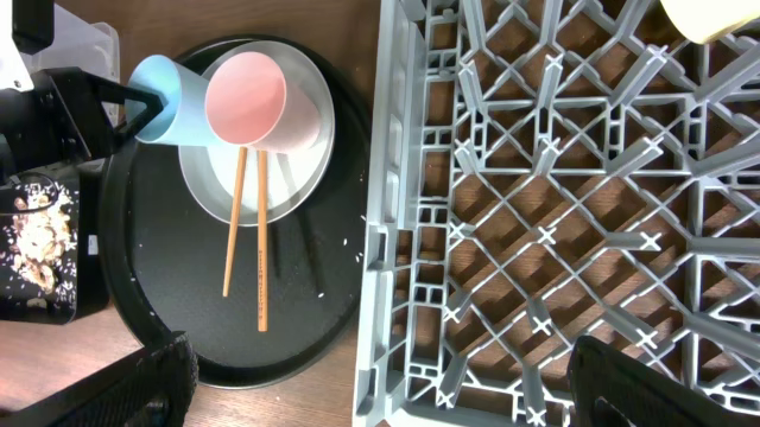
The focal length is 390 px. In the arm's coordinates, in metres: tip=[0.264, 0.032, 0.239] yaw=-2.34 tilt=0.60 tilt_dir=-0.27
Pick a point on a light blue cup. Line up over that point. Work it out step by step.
Light blue cup: pixel (178, 128)
Spot straight below the gripper: (467, 278)
Gap right in the picture: about -0.237 m
Gap up in the picture: about 0.128 m
Picture right, in the arm's axes = (cos(yaw), sin(yaw)) = (cos(-2.34), sin(-2.34)) = (-0.696, -0.718)
Picture up, in the arm's axes = (-sin(yaw), cos(yaw)) = (0.718, -0.696)
Move = gap right * picture right + gap up * picture up = -0.237 * (-0.696, -0.718) + 0.128 * (0.718, -0.696) = (0.257, 0.081) m
Target = tip + move = (0.264, 0.032) + (0.257, 0.081) = (0.521, 0.113) m
Distance to move = sqrt(0.257^2 + 0.081^2) = 0.269 m
Already lined up (within 0.02 m)? 0.269 >= 0.02, so no
